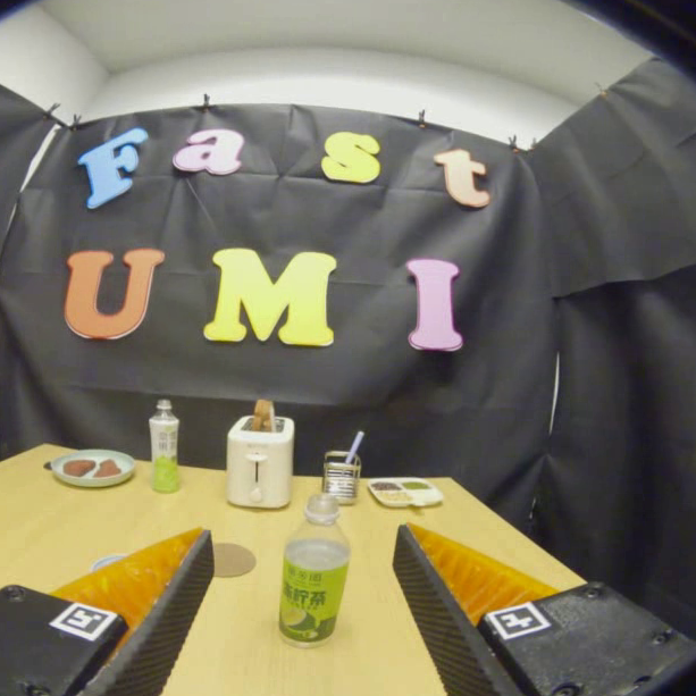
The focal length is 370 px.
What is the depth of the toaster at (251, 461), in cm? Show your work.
True size ≈ 12.0 cm
Edges: (227, 461), (292, 463)
Apparent size = √((292 − 227)² + (463 − 461)²) = 65 px
Distance = focal length × true size / apparent size = 370 × 12.0 / 65 = 68.3 cm
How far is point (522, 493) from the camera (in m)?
0.962
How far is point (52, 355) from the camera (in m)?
0.879
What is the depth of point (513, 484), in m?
0.964
